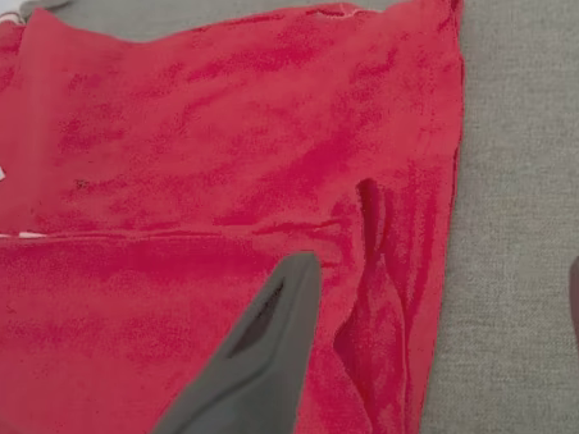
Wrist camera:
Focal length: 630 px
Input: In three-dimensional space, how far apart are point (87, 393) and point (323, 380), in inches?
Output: 3.5 in
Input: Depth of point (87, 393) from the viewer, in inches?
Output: 9.6 in
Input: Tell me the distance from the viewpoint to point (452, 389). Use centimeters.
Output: 20.3 cm
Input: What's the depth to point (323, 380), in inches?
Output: 8.0 in
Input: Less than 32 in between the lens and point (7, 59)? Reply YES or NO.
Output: YES
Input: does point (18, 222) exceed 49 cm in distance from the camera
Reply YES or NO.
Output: NO
